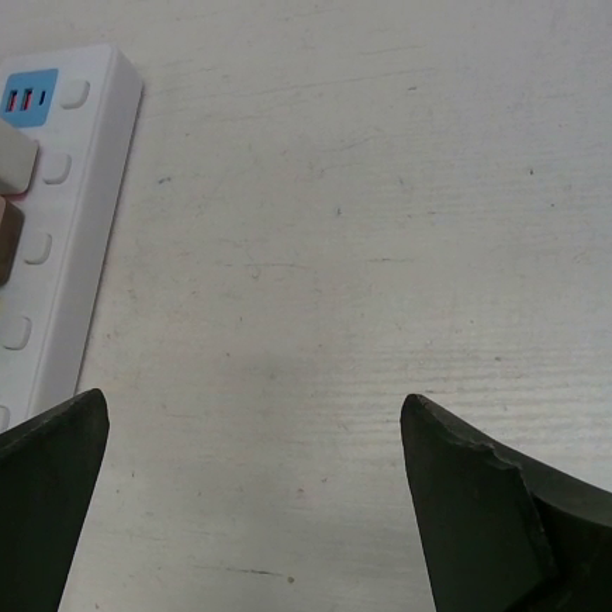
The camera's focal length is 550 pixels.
Q1. Please find the distance between the power strip seen at <73, 99> and the gripper's fingertips. (in cm) Just the number.
A1. 21

